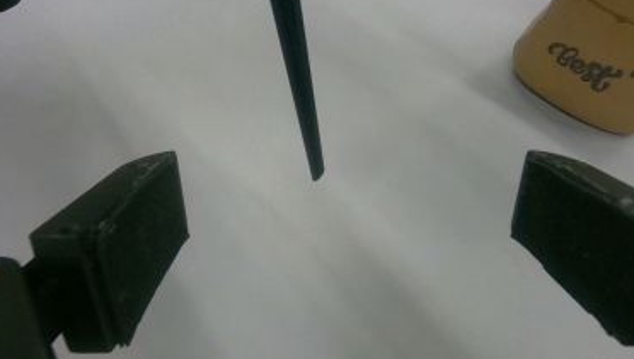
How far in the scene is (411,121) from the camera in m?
0.204

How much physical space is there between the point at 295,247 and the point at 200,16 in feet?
0.676

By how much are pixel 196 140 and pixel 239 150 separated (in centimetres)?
2.7

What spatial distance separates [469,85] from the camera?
0.214 metres

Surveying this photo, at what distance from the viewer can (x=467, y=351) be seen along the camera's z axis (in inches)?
5.47

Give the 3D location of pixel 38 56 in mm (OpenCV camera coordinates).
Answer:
(-202, -89, 269)

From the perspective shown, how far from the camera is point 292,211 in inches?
7.07

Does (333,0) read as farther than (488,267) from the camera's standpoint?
Yes

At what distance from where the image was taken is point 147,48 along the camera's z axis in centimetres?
26.3

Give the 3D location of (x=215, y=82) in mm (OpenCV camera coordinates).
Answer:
(-64, -62, 237)

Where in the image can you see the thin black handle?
(295,77)

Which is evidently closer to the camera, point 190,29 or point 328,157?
point 328,157

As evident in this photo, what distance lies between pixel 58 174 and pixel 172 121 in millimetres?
68

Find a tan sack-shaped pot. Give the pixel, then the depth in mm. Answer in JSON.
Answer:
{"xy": [610, 58], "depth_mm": 159}

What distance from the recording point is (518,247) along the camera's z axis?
159mm

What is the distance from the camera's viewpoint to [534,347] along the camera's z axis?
13.8cm

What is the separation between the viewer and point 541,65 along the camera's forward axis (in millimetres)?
188

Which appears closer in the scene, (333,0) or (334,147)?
(334,147)

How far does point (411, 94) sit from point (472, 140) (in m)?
0.045
